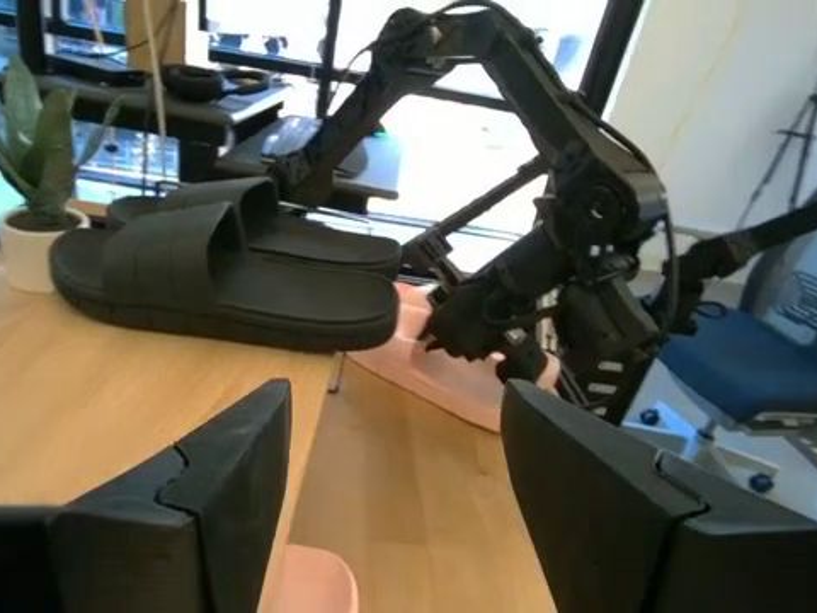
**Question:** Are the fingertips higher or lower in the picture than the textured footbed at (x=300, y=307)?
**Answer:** In the picture, the fingertips appear lower than the textured footbed at (x=300, y=307).

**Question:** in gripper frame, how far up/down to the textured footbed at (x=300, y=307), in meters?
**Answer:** It's 0.061 meters down in the gripper's frame.

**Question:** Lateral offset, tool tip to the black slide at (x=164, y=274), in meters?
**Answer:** 0.122 meters to the left, more or less.

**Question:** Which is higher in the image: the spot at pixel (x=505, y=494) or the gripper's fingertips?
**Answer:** The gripper's fingertips are higher in the image.

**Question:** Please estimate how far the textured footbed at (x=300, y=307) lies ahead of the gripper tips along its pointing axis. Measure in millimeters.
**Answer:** 236 millimeters ahead.

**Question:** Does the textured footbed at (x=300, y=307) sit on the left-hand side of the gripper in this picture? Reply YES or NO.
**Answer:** YES

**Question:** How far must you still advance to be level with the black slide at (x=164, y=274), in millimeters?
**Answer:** 224 millimeters.

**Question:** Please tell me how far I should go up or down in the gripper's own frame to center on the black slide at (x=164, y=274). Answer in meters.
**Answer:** The gripper should go 0.036 meters down.

